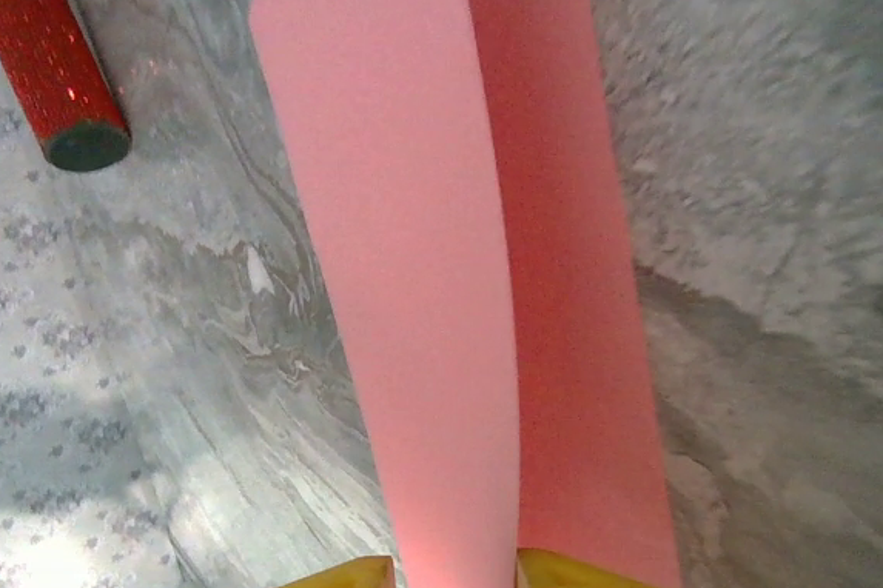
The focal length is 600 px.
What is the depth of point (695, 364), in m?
0.086
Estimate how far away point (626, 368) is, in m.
0.095
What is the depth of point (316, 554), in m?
0.263
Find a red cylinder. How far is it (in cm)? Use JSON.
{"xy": [45, 76], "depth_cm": 27.4}
